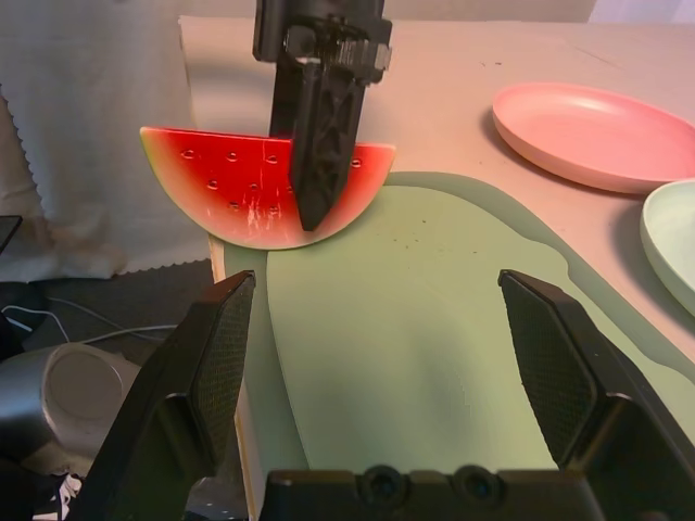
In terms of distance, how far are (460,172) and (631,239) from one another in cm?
13.3

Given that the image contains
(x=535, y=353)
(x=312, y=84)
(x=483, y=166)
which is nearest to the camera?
(x=535, y=353)

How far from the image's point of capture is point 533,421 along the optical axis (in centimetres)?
19.6

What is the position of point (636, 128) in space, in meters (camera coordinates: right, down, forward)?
(0.287, -0.128, 0.409)

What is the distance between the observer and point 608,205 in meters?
0.332

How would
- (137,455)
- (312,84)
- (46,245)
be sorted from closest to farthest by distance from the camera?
(137,455) < (312,84) < (46,245)

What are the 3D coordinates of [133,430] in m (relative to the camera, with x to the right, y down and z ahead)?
(-0.036, 0.029, 0.073)

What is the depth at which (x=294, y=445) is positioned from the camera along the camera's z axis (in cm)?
18.0

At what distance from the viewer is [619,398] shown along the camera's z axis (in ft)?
0.253

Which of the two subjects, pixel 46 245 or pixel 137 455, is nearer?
pixel 137 455

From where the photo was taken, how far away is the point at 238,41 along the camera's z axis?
53.8 centimetres

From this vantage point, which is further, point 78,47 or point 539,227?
point 78,47

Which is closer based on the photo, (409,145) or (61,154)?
(409,145)

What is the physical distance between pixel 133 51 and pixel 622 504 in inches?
43.11

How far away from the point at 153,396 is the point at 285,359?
13.3cm

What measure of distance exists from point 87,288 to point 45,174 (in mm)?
344

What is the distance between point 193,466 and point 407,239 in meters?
0.217

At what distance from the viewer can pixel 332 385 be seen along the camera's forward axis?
20.2 centimetres

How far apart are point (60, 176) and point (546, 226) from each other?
3.693 feet

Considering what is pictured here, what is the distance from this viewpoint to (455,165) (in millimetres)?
361

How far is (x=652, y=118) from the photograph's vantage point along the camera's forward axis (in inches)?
16.17

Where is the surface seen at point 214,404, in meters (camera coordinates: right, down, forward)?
(-0.028, 0.031, 0.093)

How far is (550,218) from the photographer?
314 mm
